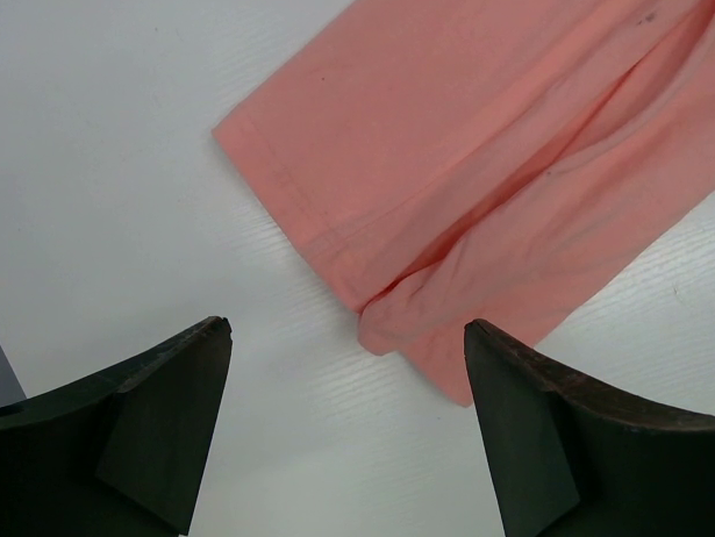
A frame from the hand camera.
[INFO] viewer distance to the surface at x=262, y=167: 27.6 cm.
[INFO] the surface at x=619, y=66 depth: 24.9 cm.
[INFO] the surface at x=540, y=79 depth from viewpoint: 25.8 cm.
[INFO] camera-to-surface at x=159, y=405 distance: 10.0 cm.
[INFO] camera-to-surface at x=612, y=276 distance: 26.9 cm.
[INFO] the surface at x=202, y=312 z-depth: 29.6 cm.
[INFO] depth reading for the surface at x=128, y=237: 29.2 cm.
